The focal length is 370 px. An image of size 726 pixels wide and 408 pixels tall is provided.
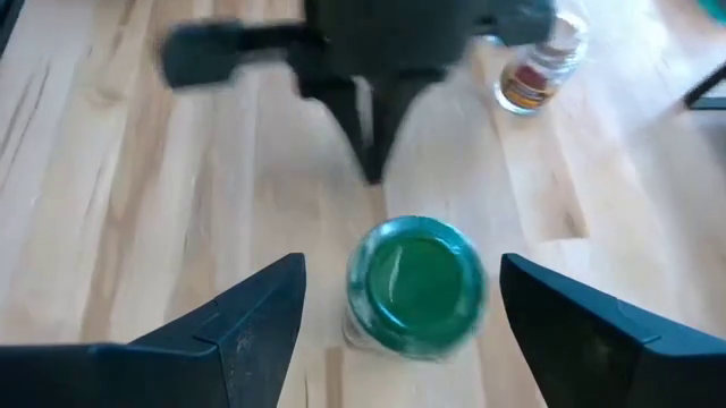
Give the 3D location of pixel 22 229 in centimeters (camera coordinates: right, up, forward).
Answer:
(-21.0, -1.5, 22.1)

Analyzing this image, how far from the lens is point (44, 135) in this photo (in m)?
0.247

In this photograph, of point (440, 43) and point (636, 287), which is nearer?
point (440, 43)

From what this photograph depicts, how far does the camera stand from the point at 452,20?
0.404ft

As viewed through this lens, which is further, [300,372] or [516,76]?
[516,76]

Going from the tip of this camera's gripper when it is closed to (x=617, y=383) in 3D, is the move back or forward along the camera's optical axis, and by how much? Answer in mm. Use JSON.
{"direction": "back", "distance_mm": 47}

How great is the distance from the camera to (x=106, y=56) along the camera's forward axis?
0.277 meters

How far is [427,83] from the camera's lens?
0.181m

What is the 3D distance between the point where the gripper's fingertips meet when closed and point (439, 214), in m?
0.137

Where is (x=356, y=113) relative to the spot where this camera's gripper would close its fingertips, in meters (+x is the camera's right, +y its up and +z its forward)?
(-0.017, 0.066, 0.084)

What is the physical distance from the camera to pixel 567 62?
23.7 cm

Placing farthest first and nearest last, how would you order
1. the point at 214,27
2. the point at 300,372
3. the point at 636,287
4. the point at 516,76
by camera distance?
1. the point at 516,76
2. the point at 636,287
3. the point at 300,372
4. the point at 214,27

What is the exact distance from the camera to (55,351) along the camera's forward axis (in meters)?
0.035

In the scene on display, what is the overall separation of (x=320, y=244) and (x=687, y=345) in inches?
7.43

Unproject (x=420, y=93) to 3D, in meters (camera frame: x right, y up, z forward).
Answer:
(0.026, 0.057, 0.188)

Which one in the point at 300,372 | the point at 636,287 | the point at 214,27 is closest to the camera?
the point at 214,27

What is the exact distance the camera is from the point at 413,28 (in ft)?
0.410

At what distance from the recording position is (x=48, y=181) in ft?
0.768

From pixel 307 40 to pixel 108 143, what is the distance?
0.171 meters

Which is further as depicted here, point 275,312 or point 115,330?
point 115,330

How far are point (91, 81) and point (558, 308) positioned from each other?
1.078 feet

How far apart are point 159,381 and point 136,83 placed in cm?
28.9

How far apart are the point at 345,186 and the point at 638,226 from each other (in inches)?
7.80

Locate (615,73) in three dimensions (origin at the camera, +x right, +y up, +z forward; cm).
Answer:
(20.1, 10.9, 29.9)

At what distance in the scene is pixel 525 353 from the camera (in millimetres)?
92

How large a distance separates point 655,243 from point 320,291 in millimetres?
220

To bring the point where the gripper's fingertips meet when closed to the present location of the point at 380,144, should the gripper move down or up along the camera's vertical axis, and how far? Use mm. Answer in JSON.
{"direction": "up", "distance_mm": 54}
